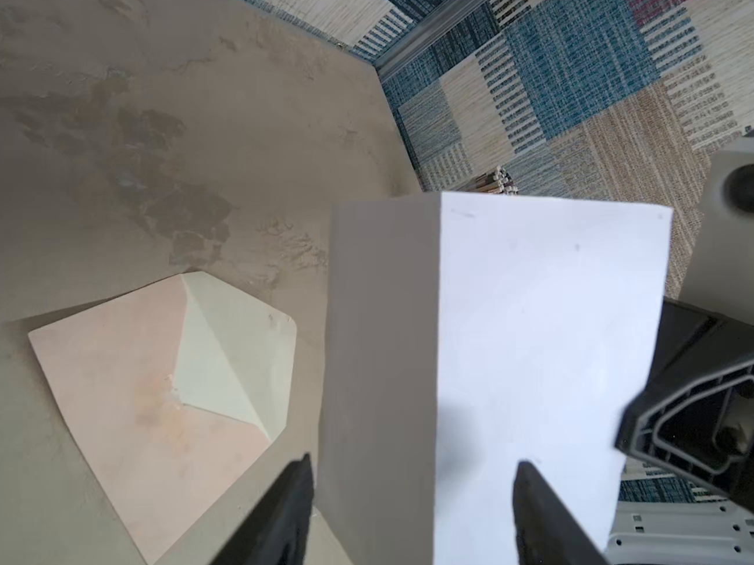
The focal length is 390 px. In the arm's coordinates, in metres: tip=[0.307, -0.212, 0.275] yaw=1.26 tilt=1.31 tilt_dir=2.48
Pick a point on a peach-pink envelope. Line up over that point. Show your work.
Peach-pink envelope: at (127, 405)
Where the gripper would land: (44, 551)
Error right in the picture: about 0.009 m
Error up in the picture: about 0.079 m
Picture right, in the arm's axes = (cos(yaw), sin(yaw)) = (cos(1.26), sin(1.26)) = (0.306, 0.952)
Picture up, in the arm's axes = (-sin(yaw), cos(yaw)) = (-0.952, 0.306)
Move = error right * picture right + error up * picture up = 0.009 * (0.306, 0.952) + 0.079 * (-0.952, 0.306) = (-0.072, 0.033) m
Target = tip + move = (0.307, -0.212) + (-0.072, 0.033) = (0.235, -0.179) m
Distance to move = sqrt((-0.072)^2 + 0.033^2) = 0.079 m
Lined up before the move (within 0.02 m)? 0.079 >= 0.02, so no
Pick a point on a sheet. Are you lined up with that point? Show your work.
Sheet: at (527, 345)
Where the gripper would land: (44, 551)
Error right in the picture: about 0.016 m
Error up in the picture: about 0.031 m
Picture right, in the arm's axes = (cos(yaw), sin(yaw)) = (cos(1.26), sin(1.26)) = (0.306, 0.952)
Picture up, in the arm's axes = (-sin(yaw), cos(yaw)) = (-0.952, 0.306)
Move = error right * picture right + error up * picture up = 0.016 * (0.306, 0.952) + 0.031 * (-0.952, 0.306) = (-0.025, 0.025) m
Target = tip + move = (0.307, -0.212) + (-0.025, 0.025) = (0.282, -0.187) m
Distance to move = sqrt((-0.025)^2 + 0.025^2) = 0.035 m
Lined up (within 0.02 m)? 0.035 >= 0.02, so no
